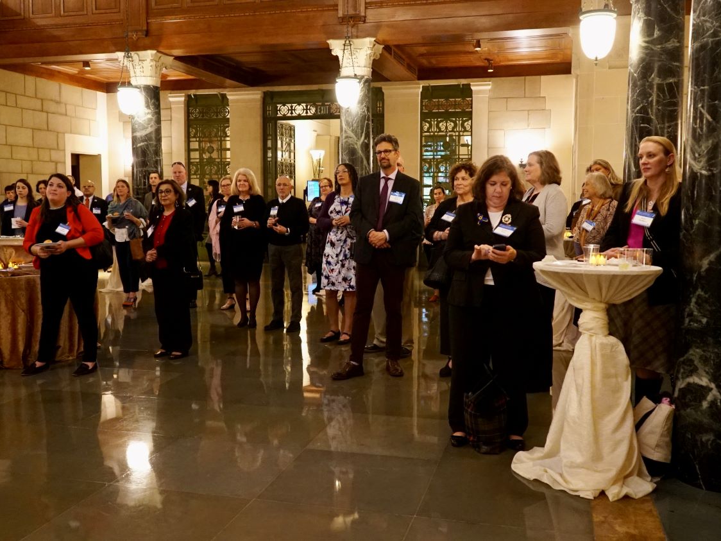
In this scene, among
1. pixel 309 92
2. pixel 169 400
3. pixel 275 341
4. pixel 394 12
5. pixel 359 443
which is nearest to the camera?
pixel 359 443

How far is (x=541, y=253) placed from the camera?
3798 mm

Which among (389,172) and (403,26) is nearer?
(389,172)

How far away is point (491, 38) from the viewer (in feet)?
36.4

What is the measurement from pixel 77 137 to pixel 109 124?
1091 mm

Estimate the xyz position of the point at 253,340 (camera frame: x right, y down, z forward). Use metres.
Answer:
(-0.99, 0.65, 6.76)

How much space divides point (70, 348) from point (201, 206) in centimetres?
373

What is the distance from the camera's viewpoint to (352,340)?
5.30 meters

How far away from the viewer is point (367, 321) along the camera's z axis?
526 centimetres

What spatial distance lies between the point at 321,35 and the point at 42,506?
791cm

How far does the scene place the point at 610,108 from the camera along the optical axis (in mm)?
8780

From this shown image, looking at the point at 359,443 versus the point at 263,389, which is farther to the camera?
the point at 263,389

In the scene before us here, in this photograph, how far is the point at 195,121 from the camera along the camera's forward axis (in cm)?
1508

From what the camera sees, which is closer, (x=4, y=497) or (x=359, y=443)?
(x=4, y=497)

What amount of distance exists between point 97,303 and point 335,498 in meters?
3.50

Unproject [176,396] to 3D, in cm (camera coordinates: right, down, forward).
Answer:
(-123, 84, 487)

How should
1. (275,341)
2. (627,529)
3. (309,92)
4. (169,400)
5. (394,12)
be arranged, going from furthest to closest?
(309,92)
(394,12)
(275,341)
(169,400)
(627,529)

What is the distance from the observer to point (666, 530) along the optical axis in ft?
9.65

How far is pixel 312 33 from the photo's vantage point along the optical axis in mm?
9795

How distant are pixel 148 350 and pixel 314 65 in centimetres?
813

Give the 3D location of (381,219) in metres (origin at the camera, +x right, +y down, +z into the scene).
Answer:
(0.16, -0.37, 5.31)

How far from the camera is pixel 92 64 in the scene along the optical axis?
12.9 metres

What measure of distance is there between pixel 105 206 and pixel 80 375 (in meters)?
4.29
